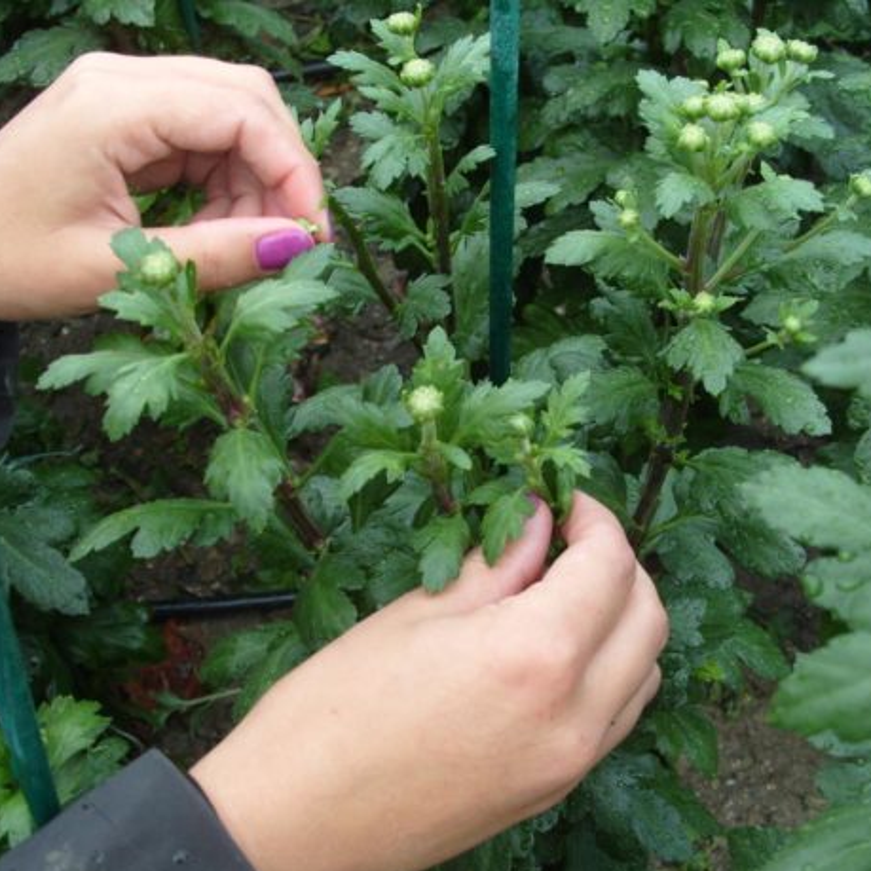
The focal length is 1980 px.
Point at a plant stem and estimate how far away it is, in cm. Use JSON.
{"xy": [439, 203], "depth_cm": 77.7}
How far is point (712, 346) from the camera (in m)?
0.72
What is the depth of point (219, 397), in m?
0.68
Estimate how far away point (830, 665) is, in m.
0.56
